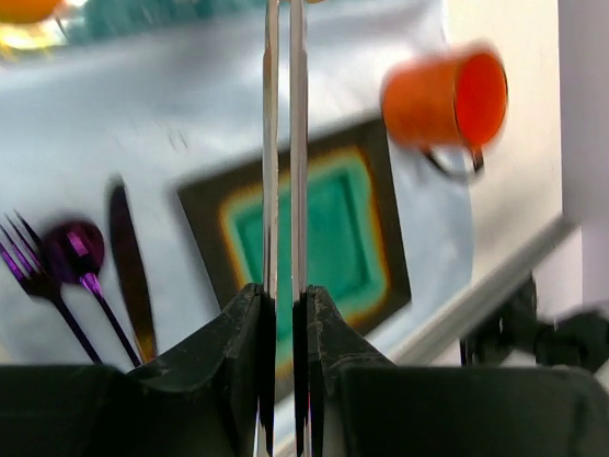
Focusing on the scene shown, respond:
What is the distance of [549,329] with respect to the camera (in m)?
0.570

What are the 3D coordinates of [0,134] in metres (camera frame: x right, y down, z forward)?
(-0.168, -0.052, 0.236)

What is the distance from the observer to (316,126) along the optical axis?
1.233 feet

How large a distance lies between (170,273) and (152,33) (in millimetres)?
161

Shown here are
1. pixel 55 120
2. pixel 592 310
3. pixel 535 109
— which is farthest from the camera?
pixel 535 109

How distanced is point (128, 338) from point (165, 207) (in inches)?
3.77

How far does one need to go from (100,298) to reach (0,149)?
0.349 feet

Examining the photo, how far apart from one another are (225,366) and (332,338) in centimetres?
2.6

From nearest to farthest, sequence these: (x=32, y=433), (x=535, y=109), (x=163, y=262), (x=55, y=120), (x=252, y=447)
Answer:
(x=32, y=433)
(x=252, y=447)
(x=55, y=120)
(x=163, y=262)
(x=535, y=109)

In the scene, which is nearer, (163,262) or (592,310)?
(163,262)

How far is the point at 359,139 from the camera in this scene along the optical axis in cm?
39.1

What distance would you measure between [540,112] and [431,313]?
1.151 ft

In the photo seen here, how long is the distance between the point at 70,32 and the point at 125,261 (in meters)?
0.143

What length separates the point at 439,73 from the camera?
37.2 centimetres

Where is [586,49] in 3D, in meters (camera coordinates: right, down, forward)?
(0.425, -0.269, 0.656)

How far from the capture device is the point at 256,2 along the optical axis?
1.067ft

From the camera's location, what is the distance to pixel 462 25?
0.491 metres

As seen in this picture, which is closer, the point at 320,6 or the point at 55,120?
the point at 55,120

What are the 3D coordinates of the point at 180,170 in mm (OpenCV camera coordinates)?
(-89, -41, 307)

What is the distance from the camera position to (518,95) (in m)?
0.587

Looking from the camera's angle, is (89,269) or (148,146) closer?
(89,269)

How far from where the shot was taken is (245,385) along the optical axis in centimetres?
9.1

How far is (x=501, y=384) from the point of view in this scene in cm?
3.3
